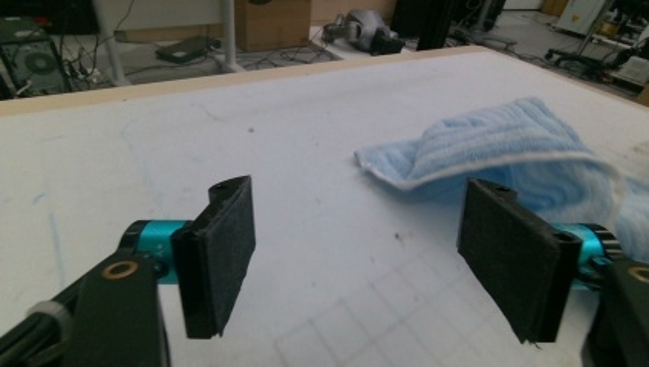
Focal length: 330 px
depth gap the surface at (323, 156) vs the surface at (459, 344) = 111 mm
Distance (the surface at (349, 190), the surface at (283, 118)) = 111 mm
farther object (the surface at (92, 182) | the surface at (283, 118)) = the surface at (283, 118)
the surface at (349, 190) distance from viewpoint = 241 mm
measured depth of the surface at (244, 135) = 279 mm
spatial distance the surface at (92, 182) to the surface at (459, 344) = 235 mm
